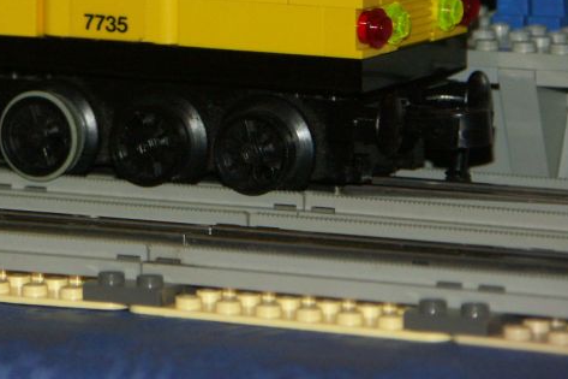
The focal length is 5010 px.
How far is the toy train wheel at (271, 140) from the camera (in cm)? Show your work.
Edge pixels: (214, 145), (317, 146)
Real size ≈ 2.0 cm
Size in pixels = √((317 - 214)² + (146 - 145)²) = 103 px
Distance = focal length · real size / size in pixels = 5010 · 2.0 / 103 = 97.3 cm
